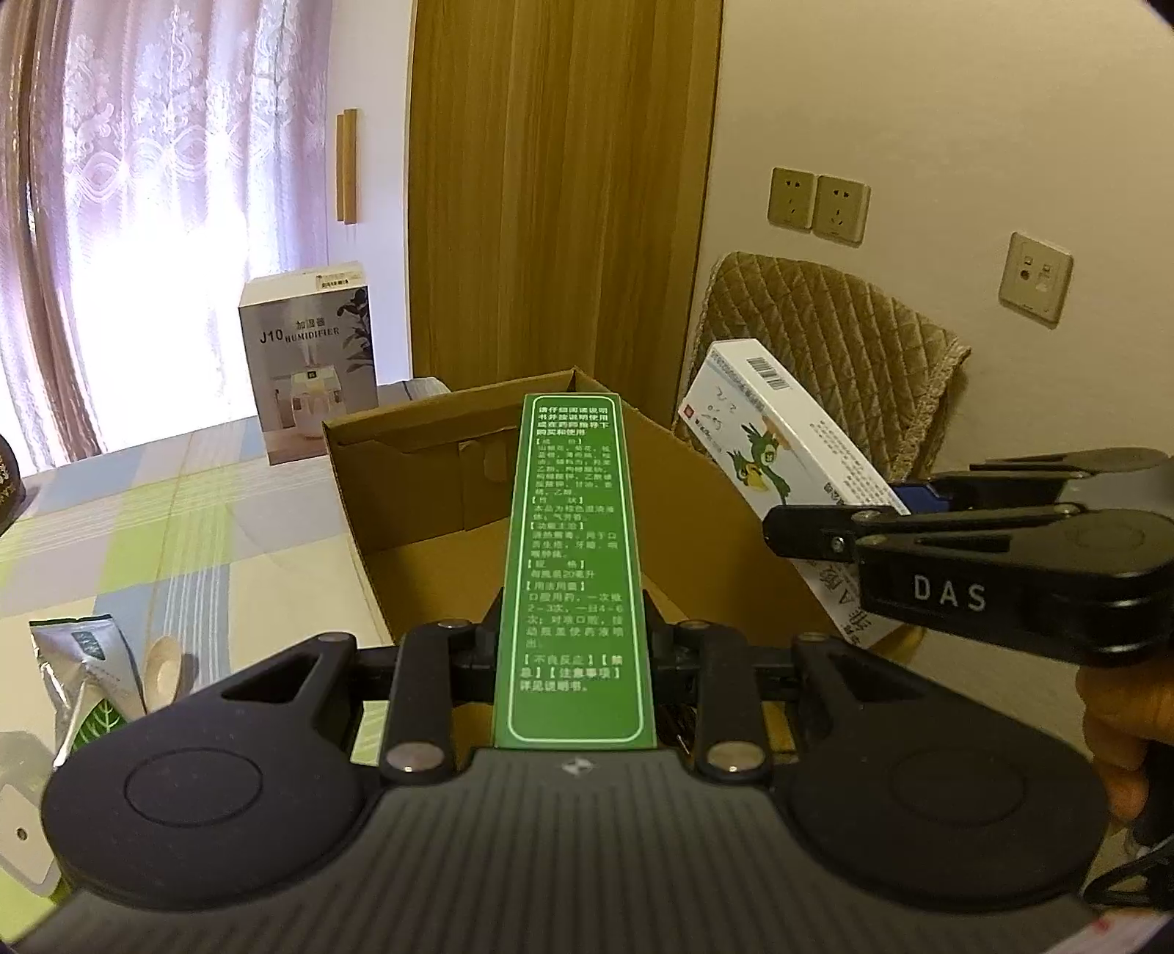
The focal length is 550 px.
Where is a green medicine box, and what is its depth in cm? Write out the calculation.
Location: (571, 558)
Opposite edges: (505, 571), (639, 571)
Apparent size = 639 - 505 = 134 px
Physical size: about 2.9 cm
Distance from the camera = focal length * physical size / apparent size = 550 * 2.9 / 134 = 11.9 cm
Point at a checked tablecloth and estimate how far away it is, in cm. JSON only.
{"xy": [147, 528], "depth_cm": 41.6}
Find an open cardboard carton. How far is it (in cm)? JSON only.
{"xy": [412, 477], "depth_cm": 41.1}
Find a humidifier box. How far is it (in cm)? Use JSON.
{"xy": [308, 359], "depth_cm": 48.7}
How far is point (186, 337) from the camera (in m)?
1.132
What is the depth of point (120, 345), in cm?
101.7
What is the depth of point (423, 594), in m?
0.399
